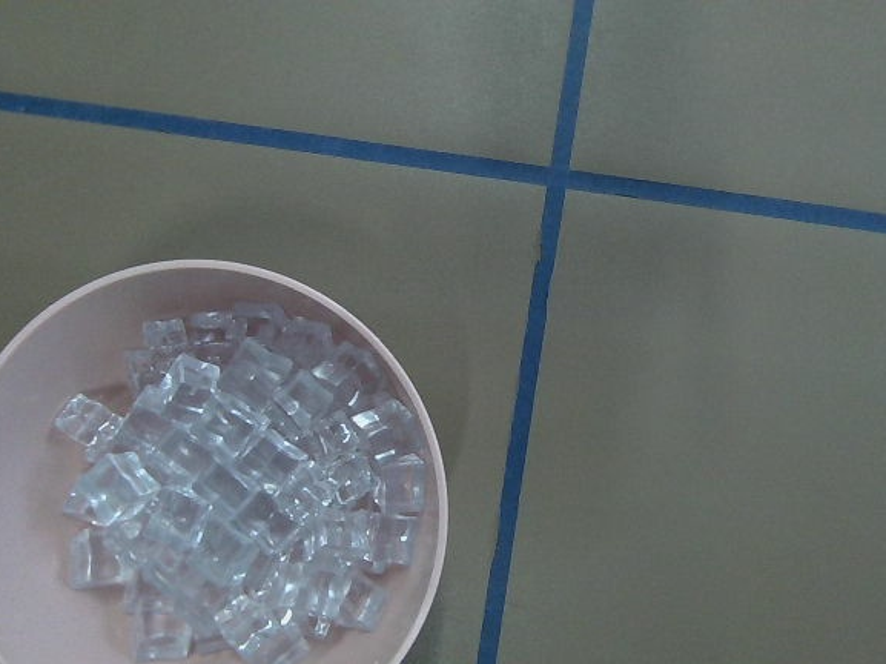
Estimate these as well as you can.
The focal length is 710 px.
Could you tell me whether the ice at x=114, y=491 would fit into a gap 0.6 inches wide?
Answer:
no
